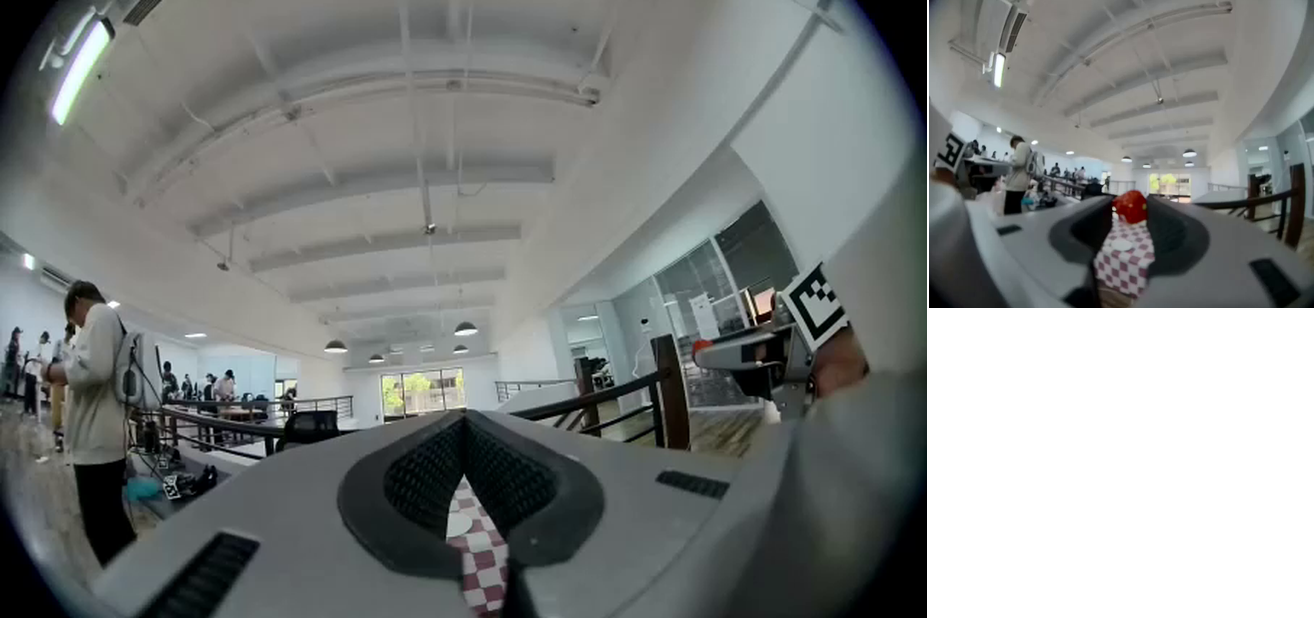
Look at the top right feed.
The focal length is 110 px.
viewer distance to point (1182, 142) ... 5.65 m.
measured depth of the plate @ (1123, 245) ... 0.73 m.
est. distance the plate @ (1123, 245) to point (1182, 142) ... 6.18 m.
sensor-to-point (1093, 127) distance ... 5.62 m.
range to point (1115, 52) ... 1.82 m.
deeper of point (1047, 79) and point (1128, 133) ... Point (1128, 133).
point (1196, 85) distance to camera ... 2.34 m.
